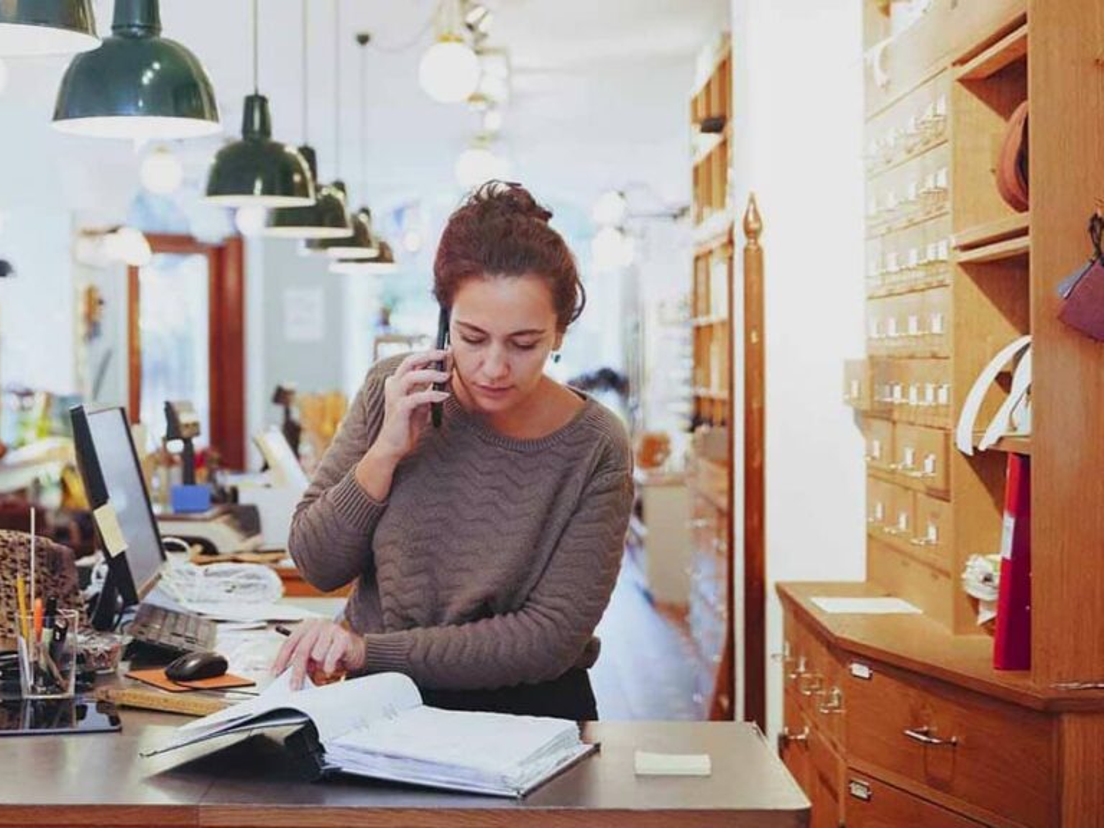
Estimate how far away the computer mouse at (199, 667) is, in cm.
289.3
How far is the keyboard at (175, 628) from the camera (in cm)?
329.3
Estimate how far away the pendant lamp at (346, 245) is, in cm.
842.2
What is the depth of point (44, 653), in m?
2.70
